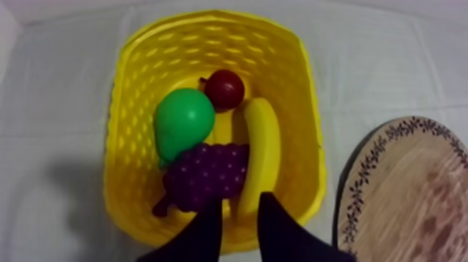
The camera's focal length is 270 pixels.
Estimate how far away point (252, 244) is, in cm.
21.5
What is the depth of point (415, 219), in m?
0.311
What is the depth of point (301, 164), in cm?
26.3
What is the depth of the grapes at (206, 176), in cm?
28.3
